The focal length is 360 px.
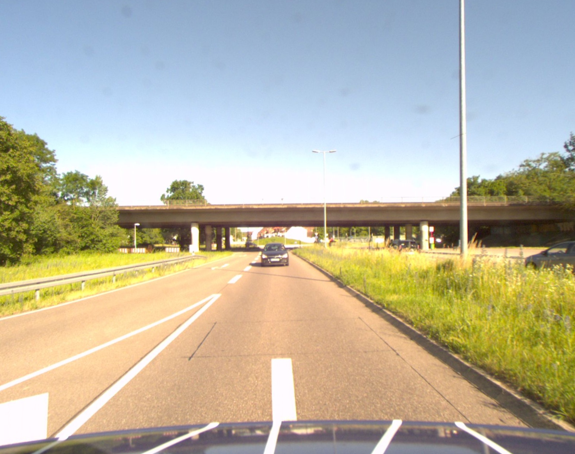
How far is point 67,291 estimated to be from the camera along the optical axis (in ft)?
41.9

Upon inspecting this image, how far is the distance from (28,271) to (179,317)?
15.0m

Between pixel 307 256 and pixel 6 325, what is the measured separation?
2126cm

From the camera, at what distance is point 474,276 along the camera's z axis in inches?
288

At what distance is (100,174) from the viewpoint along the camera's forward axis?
1806 inches

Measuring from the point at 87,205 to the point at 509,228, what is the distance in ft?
245

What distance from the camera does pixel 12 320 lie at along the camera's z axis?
864 centimetres

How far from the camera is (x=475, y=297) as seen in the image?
281 inches

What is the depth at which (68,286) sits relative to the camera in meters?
11.2

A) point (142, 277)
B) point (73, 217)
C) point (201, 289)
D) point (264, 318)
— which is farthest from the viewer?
point (73, 217)

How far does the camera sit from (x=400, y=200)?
1946 inches

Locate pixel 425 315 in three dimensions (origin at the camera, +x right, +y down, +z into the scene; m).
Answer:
(2.31, 1.51, 6.00)

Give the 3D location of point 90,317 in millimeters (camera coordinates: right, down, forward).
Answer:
(-4913, 2262, 8570)

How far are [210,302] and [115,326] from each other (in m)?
2.80

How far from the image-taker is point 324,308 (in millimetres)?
8678

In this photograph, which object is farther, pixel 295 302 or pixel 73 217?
pixel 73 217

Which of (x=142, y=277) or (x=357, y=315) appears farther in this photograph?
(x=142, y=277)

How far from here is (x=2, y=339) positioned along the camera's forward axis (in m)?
6.79

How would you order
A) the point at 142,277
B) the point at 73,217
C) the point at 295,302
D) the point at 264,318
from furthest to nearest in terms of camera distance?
the point at 73,217 > the point at 142,277 > the point at 295,302 > the point at 264,318

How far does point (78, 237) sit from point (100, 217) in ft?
20.8

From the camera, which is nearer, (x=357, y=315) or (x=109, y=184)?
(x=357, y=315)

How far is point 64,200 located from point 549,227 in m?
72.3

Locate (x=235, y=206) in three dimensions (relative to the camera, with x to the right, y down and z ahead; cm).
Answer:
(-744, -283, 5036)
